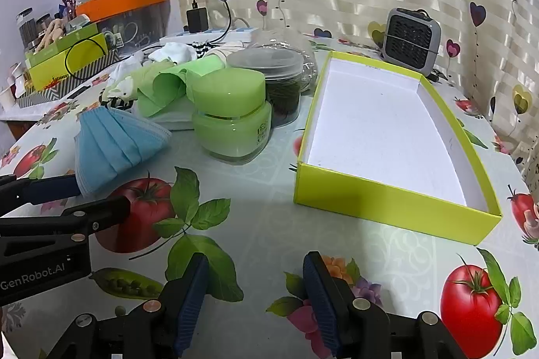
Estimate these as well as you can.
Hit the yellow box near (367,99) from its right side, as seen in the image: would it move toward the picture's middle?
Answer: yes
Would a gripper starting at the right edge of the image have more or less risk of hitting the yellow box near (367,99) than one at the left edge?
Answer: more
